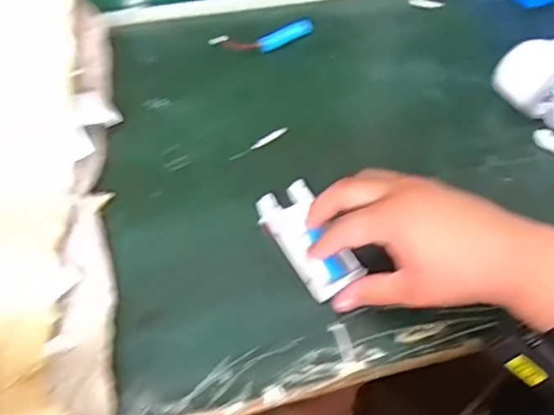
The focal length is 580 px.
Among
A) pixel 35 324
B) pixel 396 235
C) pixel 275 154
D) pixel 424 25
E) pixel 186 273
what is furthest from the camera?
pixel 424 25

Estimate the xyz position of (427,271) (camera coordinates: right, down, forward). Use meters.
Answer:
(0.102, 0.044, 0.381)

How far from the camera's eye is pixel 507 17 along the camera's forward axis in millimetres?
614

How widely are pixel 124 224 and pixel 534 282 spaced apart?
1.058ft

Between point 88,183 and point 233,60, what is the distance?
19.0 cm

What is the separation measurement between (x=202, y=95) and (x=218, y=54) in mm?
50

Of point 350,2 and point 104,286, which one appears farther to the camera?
point 350,2

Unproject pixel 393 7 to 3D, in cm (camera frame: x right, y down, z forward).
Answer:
(12.8, -22.0, 62.2)

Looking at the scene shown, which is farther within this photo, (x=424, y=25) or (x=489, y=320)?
(x=424, y=25)

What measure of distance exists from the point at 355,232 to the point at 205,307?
13.8 cm

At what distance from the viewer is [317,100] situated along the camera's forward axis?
0.564 m

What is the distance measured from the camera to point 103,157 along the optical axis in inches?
20.62

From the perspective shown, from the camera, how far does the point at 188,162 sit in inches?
20.75

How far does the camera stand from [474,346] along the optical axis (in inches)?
16.27

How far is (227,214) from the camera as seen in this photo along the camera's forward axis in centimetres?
50.1

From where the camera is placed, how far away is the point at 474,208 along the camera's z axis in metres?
0.368

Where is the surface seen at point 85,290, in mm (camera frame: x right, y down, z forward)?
(-143, 63, 449)

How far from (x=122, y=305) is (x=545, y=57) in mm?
438

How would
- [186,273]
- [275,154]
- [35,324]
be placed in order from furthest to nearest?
[275,154] > [186,273] > [35,324]

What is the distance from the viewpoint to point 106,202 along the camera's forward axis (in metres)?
0.496

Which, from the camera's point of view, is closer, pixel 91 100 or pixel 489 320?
pixel 489 320

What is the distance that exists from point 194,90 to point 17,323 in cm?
25.9

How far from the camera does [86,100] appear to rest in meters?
0.544
